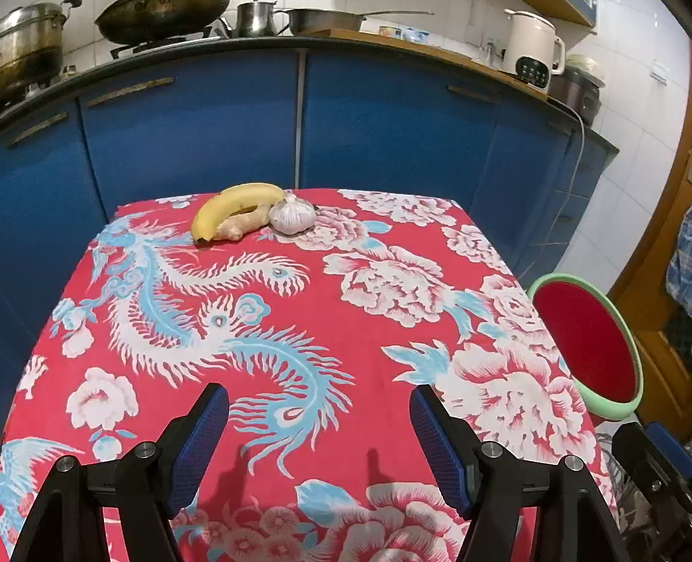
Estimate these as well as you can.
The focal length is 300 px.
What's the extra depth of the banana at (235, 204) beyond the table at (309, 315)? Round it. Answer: I'd say 10 cm.
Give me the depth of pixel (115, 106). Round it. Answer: Looks like 32 cm.
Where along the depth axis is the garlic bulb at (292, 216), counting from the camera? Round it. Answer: 34 cm.
